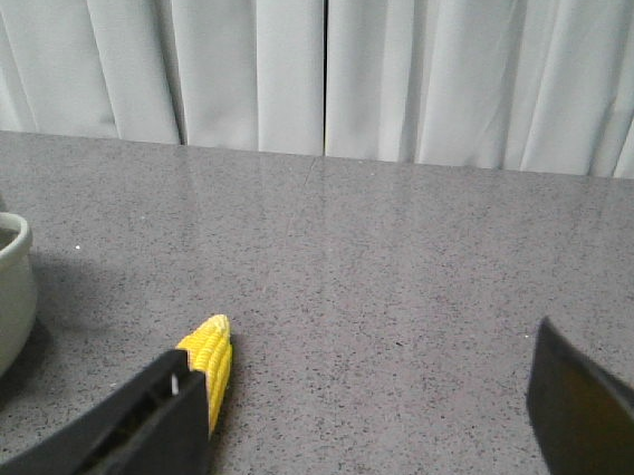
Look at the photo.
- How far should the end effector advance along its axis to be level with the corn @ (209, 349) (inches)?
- 9 inches
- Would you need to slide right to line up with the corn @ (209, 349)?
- Nope
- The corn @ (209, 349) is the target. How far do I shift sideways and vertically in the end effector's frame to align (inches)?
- Left: 4 inches; down: 5 inches
